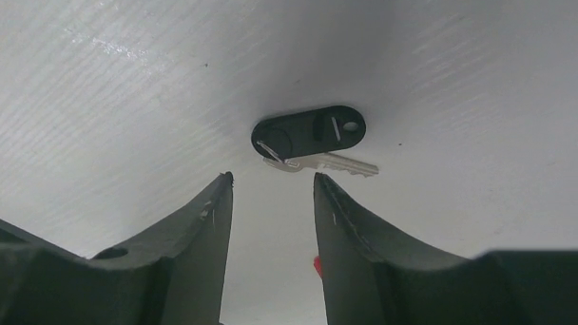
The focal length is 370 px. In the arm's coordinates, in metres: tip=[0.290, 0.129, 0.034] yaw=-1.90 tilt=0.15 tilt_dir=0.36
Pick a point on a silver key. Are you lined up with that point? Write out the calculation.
Silver key: pixel (325, 160)
Going straight down, the gripper lands at: (276, 147)
Gap right in the image ~ 0.023 m
Gap up in the image ~ -0.011 m
Image right, in the arm's axes = (cos(yaw), sin(yaw)) = (cos(-1.90), sin(-1.90)) = (-0.323, -0.946)
Image up, in the arm's axes = (-sin(yaw), cos(yaw)) = (0.946, -0.323)
Move = gap right * image right + gap up * image up = 0.023 * (-0.323, -0.946) + (-0.011) * (0.946, -0.323) = (-0.018, -0.018) m
Goal = tip + move = (0.290, 0.129) + (-0.018, -0.018) = (0.272, 0.111) m
Length of the move = sqrt((-0.018)**2 + (-0.018)**2) = 0.025 m
Lined up (within 0.02 m)? 0.025 >= 0.02, so no
